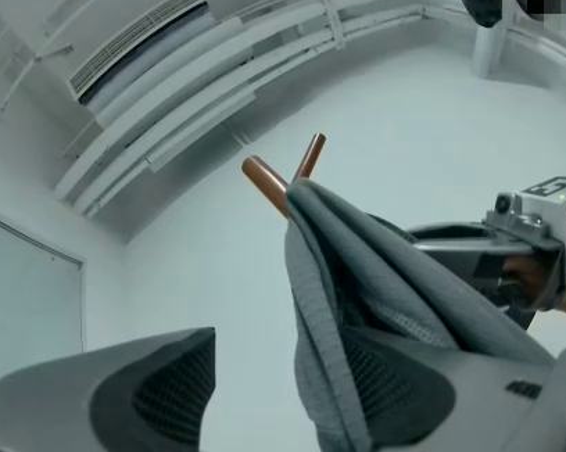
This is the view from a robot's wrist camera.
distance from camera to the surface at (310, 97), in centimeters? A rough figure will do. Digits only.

125

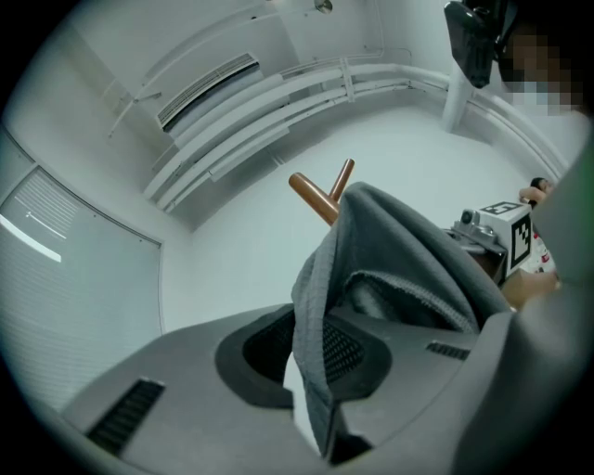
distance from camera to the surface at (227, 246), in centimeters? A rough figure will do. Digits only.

96

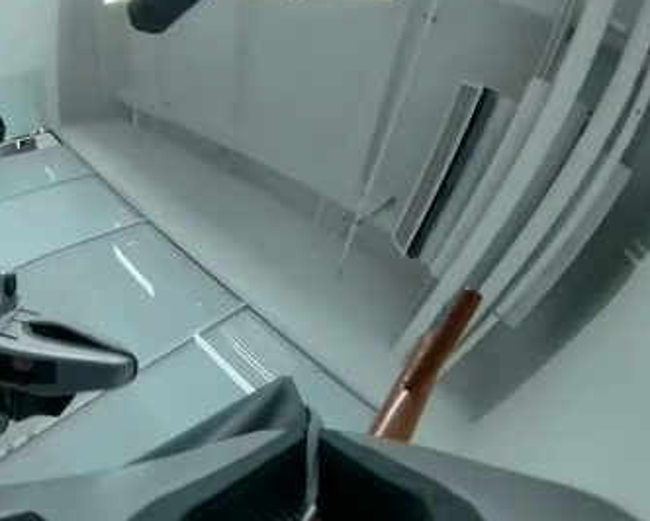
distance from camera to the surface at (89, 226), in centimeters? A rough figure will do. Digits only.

148

